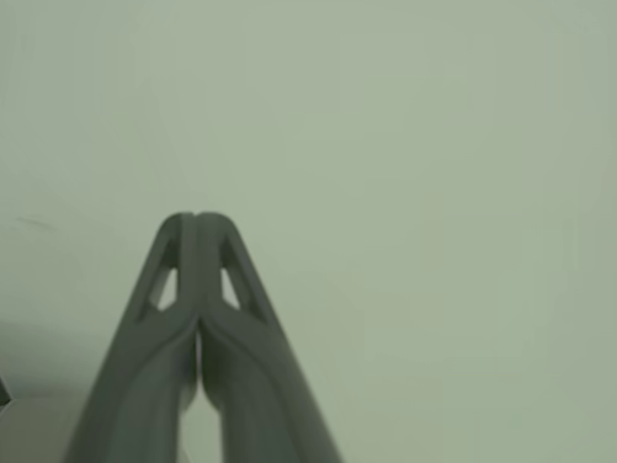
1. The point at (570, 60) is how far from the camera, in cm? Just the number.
57.8
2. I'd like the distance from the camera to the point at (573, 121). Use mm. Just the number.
617
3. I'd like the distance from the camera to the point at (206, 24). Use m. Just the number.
0.556
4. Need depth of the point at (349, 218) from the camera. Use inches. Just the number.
27.4
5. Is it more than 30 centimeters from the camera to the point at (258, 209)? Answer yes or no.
Yes.
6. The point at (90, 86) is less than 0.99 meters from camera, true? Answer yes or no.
Yes.
